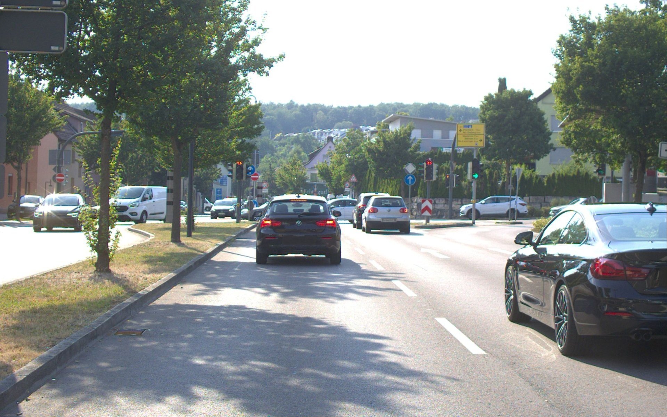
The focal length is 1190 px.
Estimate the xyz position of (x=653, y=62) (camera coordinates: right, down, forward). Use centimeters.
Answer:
(960, -420, 3550)

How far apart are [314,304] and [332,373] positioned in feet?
19.9

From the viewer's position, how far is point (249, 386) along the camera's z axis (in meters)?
9.09

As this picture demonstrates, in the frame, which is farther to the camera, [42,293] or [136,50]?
[136,50]

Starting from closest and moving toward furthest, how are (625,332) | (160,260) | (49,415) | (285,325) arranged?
(49,415) → (625,332) → (285,325) → (160,260)

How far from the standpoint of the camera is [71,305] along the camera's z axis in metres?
14.1

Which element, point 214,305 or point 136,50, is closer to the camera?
point 214,305

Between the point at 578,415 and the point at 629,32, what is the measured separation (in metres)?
30.3

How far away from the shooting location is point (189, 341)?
38.7 ft

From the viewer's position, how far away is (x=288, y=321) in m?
13.7

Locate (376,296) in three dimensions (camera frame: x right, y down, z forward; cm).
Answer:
(65, 131, 1702)

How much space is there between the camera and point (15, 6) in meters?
11.3

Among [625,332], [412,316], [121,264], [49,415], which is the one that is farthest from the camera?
[121,264]

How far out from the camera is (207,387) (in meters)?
9.07

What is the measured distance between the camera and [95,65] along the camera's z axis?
709 inches

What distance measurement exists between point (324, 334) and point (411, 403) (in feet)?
13.9

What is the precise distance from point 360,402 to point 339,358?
7.56ft

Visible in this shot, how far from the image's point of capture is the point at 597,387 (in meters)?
9.17

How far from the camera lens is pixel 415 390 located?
29.4 ft

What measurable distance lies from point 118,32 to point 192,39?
1123 mm

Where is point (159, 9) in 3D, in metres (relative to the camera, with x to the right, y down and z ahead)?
(-2.82, -3.19, 19.60)

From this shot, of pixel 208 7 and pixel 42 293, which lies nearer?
pixel 42 293

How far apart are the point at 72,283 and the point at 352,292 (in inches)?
160
